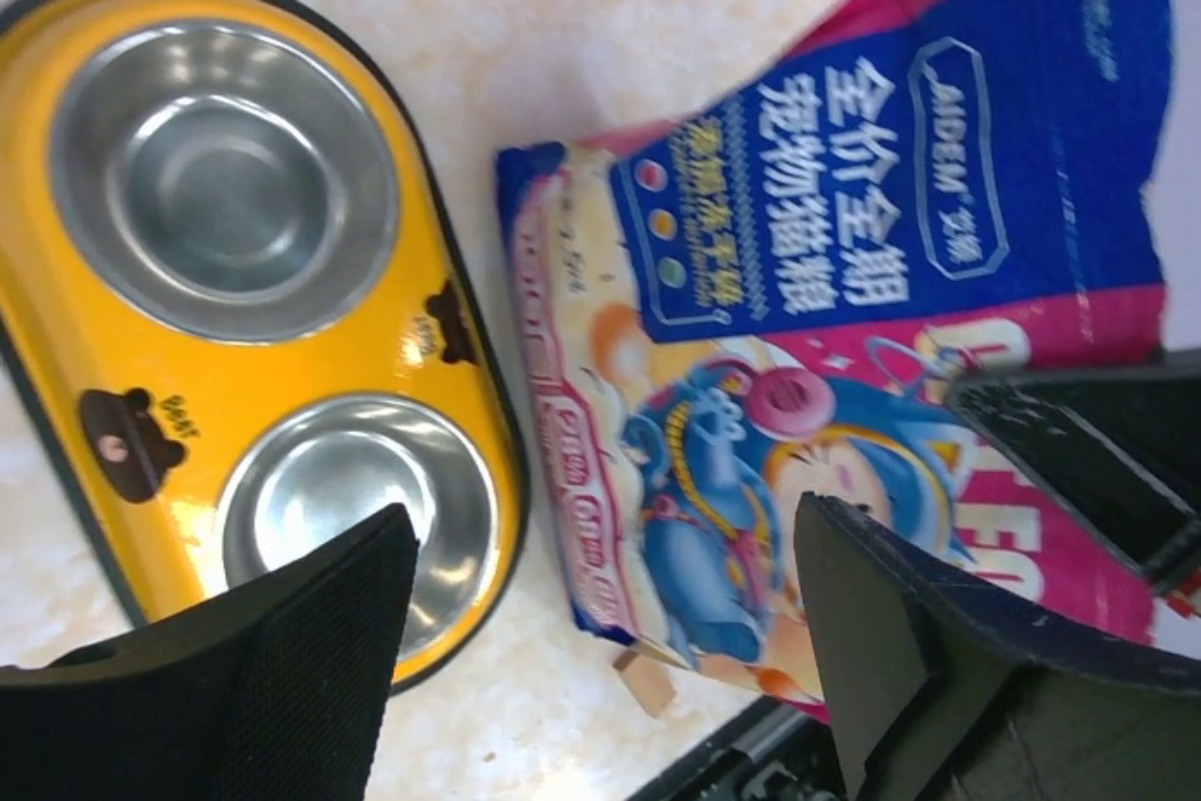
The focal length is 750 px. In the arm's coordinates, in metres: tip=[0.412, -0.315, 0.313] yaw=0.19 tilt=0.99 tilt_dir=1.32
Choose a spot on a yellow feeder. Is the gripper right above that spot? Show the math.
Yellow feeder: at (189, 207)
Where the gripper would land: (318, 448)
Offset right in the image ~ -0.055 m
Offset up in the image ~ 0.115 m
Image right, in the arm's axes = (cos(yaw), sin(yaw)) = (cos(0.19), sin(0.19)) = (0.982, 0.189)
Image up, in the arm's axes = (-sin(yaw), cos(yaw)) = (-0.189, 0.982)
Move = offset right * image right + offset up * image up = -0.055 * (0.982, 0.189) + 0.115 * (-0.189, 0.982) = (-0.076, 0.103) m
Target = tip + move = (0.412, -0.315) + (-0.076, 0.103) = (0.336, -0.212) m
Distance to move = sqrt((-0.076)**2 + 0.103**2) = 0.128 m
Lined up (within 0.02 m)? 0.128 >= 0.02, so no
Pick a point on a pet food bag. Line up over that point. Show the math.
Pet food bag: at (863, 234)
Where the gripper would land: (318, 448)
Offset right in the image ~ 0.134 m
Offset up in the image ~ 0.082 m
Image right, in the arm's axes = (cos(yaw), sin(yaw)) = (cos(0.19), sin(0.19)) = (0.982, 0.189)
Image up, in the arm's axes = (-sin(yaw), cos(yaw)) = (-0.189, 0.982)
Move = offset right * image right + offset up * image up = 0.134 * (0.982, 0.189) + 0.082 * (-0.189, 0.982) = (0.116, 0.106) m
Target = tip + move = (0.412, -0.315) + (0.116, 0.106) = (0.528, -0.209) m
Distance to move = sqrt(0.116**2 + 0.106**2) = 0.157 m
Already lined up (within 0.02 m)? 0.157 >= 0.02, so no
